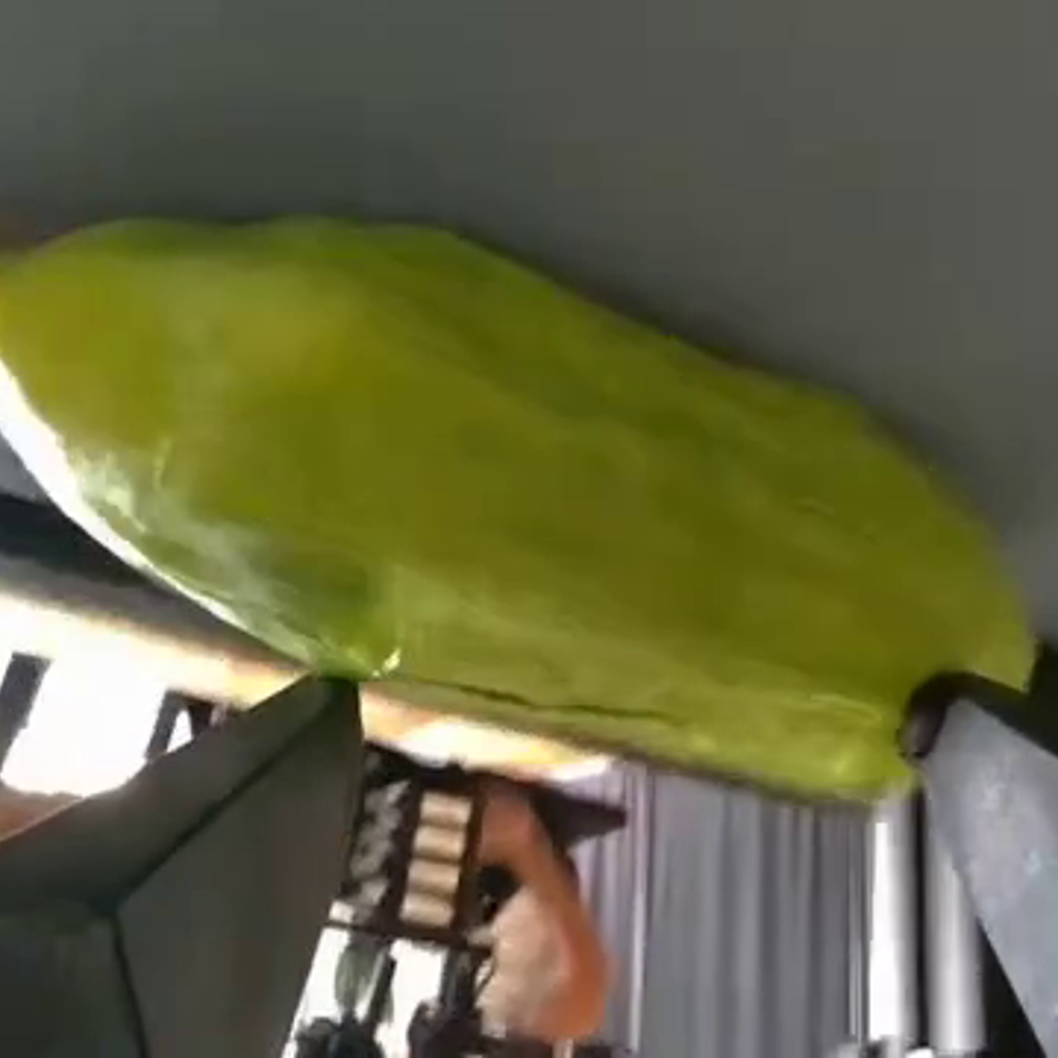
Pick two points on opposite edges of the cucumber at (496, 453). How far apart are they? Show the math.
Actual size ≈ 4.3 cm
Edge pixels: (397, 691), (565, 290)
Size in the image = √((565 − 397)² + (691 − 290)²) = 435 px
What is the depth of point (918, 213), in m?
0.077
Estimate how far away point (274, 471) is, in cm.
8.2
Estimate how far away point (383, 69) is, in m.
0.071
